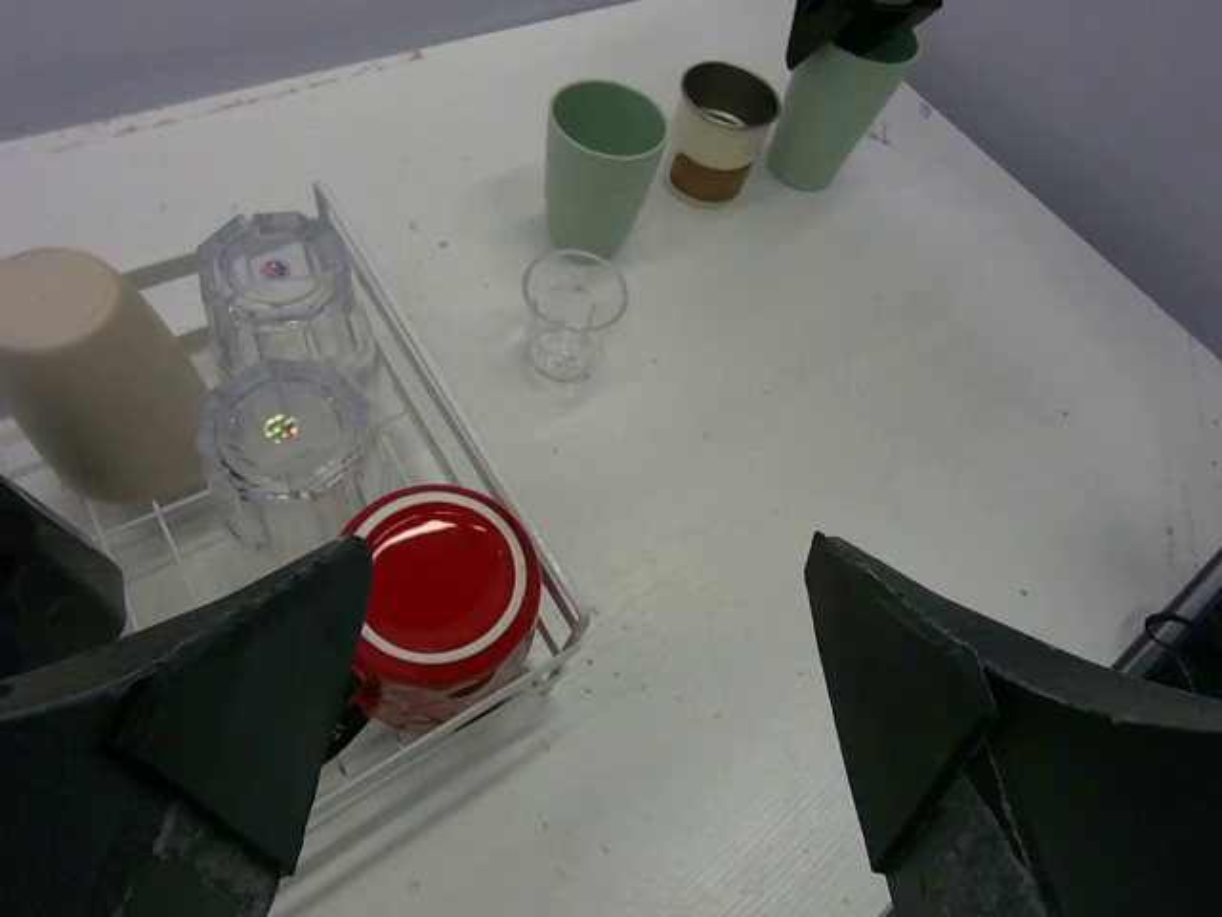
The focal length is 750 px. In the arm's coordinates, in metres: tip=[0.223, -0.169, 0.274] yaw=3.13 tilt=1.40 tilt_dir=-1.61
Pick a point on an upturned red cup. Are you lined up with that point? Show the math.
Upturned red cup: pixel (442, 593)
Going straight down, the gripper lands at: (506, 791)
Gap right in the image ≈ -0.036 m
Gap up in the image ≈ 0.050 m
Image right, in the arm's axes = (cos(yaw), sin(yaw)) = (cos(3.13), sin(3.13)) = (-1.000, 0.012)
Image up, in the arm's axes = (-sin(yaw), cos(yaw)) = (-0.012, -1.000)
Move = gap right * image right + gap up * image up = -0.036 * (-1.000, 0.012) + 0.050 * (-0.012, -1.000) = (0.035, -0.050) m
New position = tip + move = (0.223, -0.169) + (0.035, -0.050) = (0.258, -0.219) m
Length of the move = sqrt(0.035^2 + (-0.050)^2) = 0.061 m
Lined up (within 0.02 m)? 0.061 >= 0.02, so no
